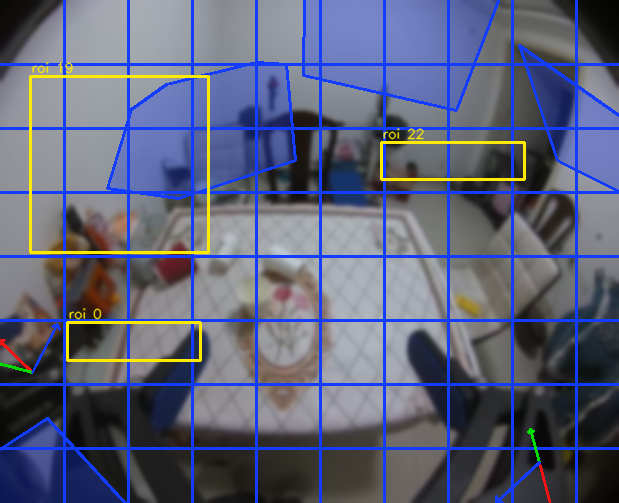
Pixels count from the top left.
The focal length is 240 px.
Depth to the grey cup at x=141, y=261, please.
Roughly 20.8 inches
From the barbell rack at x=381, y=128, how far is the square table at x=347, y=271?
Roughly 71.3 inches
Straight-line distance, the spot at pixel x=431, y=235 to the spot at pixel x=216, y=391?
Roughly 80.4 inches
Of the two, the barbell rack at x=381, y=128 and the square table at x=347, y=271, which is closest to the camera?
The square table
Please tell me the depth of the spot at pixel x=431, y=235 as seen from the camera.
Roughly 75.3 inches
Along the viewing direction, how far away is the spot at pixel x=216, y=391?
Roughly 16.0 inches
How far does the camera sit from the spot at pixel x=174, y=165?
Roughly 42.3 inches
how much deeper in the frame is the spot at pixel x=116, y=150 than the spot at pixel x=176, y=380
Roughly 22.0 inches
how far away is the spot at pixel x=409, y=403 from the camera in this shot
Roughly 15.9 inches
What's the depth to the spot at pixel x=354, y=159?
Roughly 80.3 inches
